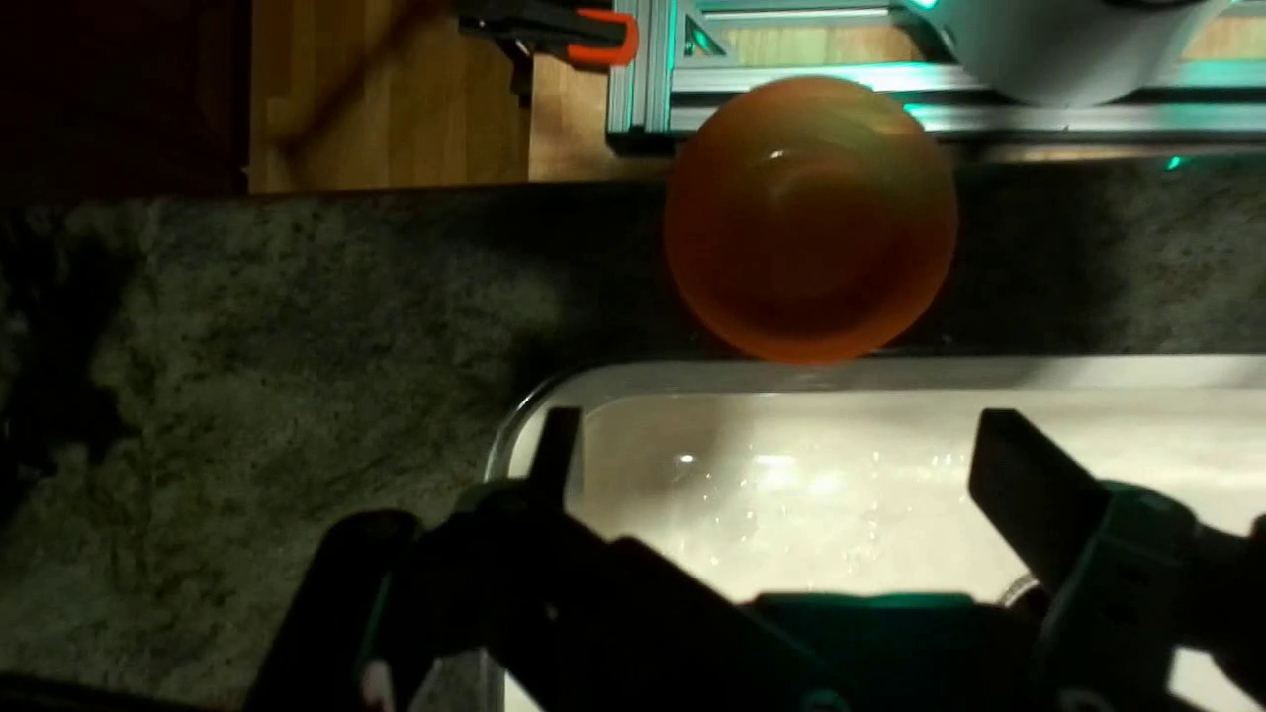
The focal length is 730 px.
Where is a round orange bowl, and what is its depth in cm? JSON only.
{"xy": [810, 222], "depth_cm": 34.2}
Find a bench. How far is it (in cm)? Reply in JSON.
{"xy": [297, 395], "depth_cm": 39.0}
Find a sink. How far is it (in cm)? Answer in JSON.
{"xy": [1039, 372], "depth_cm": 34.0}
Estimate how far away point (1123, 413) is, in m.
0.346
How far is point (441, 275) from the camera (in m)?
0.380
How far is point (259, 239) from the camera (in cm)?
39.6
